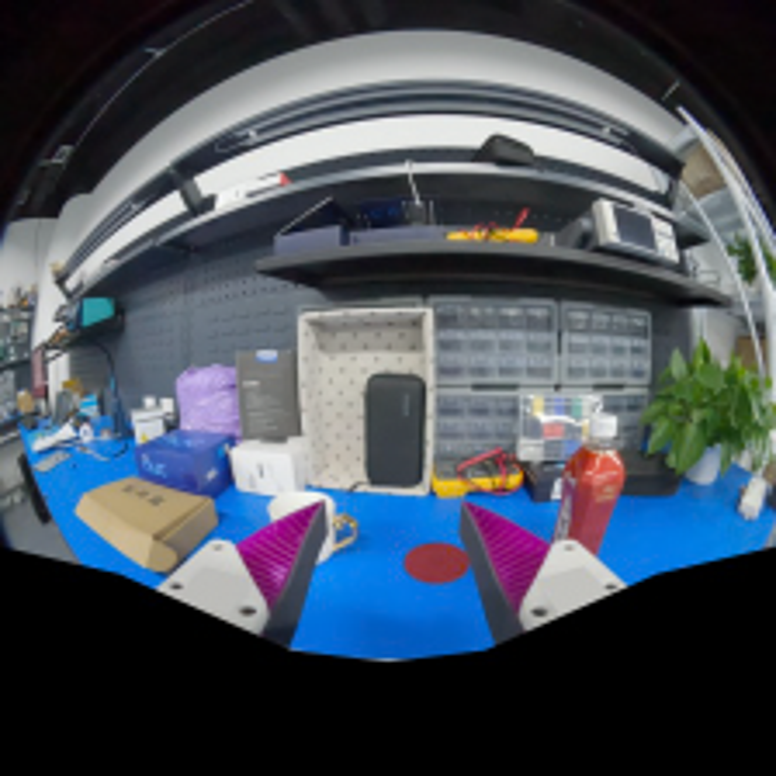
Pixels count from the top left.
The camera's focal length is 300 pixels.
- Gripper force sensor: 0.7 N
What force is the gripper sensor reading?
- The gripper force sensor reads 0.7 N.
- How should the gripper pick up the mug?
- Gently, keeping it upright.
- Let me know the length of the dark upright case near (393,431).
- 0.207 meters
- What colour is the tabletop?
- Bright blue.
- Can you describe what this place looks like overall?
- It looks like a workshop bench with a bright work surface, holding boxes, a mug, a bottle of drink and a leafy plant. Behind it are a dark pegboard, clear-fronted storage drawers and shelves with electronic gear. Two gripper fingers reach in from the bottom of the view.
